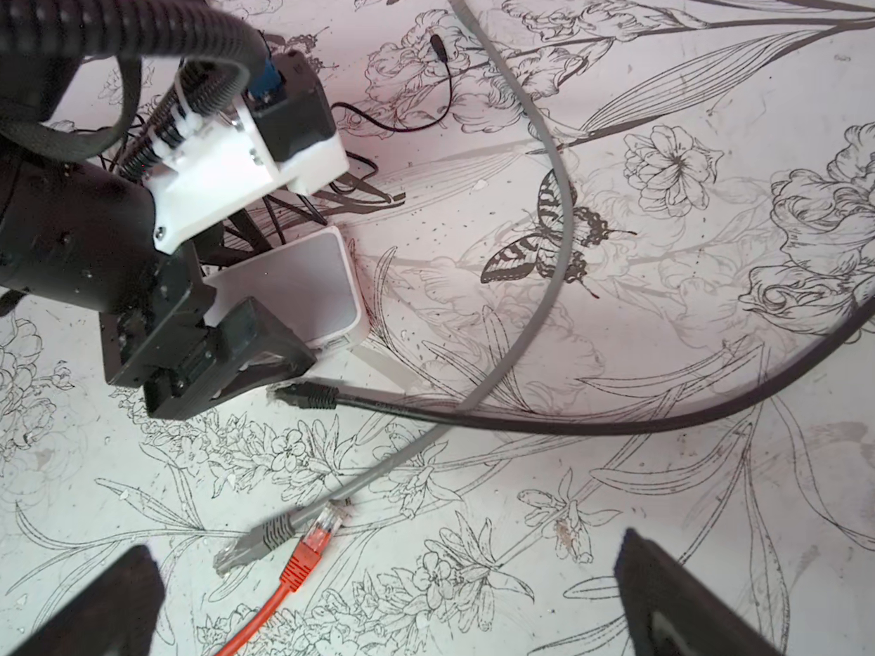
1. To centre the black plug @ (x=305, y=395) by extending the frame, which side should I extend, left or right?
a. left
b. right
a. left
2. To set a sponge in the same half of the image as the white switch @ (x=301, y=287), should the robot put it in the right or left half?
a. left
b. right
a. left
